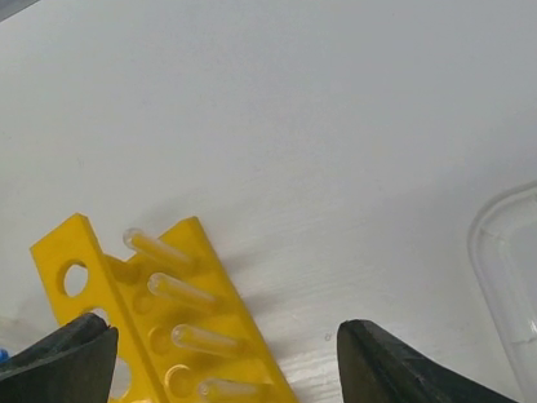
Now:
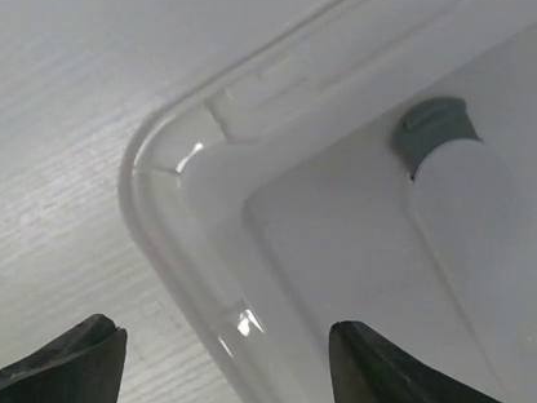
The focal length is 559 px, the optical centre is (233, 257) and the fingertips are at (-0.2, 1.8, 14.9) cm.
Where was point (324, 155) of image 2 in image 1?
out of view
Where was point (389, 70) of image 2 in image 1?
out of view
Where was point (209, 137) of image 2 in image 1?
[533, 218]
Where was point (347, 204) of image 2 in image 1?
out of view
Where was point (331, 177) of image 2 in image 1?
out of view
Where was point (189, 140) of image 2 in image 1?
[518, 217]
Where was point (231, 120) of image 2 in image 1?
out of view
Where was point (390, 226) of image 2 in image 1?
out of view
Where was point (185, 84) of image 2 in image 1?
[521, 182]
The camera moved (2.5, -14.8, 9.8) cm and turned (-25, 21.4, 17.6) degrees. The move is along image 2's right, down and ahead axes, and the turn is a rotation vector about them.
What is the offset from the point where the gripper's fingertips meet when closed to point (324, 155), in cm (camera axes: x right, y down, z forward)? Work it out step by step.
In image 1: out of view, so can't triangulate
Depth by eye ≈ 20.5 cm
Right of the camera = (x − centre x) × depth ÷ focal length = (324 − 233) × 20.5 ÷ 559 = 3.3 cm
Down from the camera = (y − centre y) × depth ÷ focal length = (155 − 257) × 20.5 ÷ 559 = -3.7 cm
Offset = (right, down, depth) − fingertips = (3.3, -3.7, 20.5) − (-0.2, 1.8, 14.9) = (3.5, -5.5, 5.6) cm
Between the fingers? no
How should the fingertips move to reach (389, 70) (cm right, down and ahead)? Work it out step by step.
In image 1: out of view, so can't triangulate
Depth by eye ≈ 19.7 cm
Right of the camera = (x − centre x) × depth ÷ focal length = (389 − 233) × 19.7 ÷ 559 = 5.5 cm
Down from the camera = (y − centre y) × depth ÷ focal length = (70 − 257) × 19.7 ÷ 559 = -6.6 cm
Offset = (right, down, depth) − fingertips = (5.5, -6.6, 19.7) − (-0.2, 1.8, 14.9) = (5.7, -8.4, 4.8) cm
Between the fingers? no
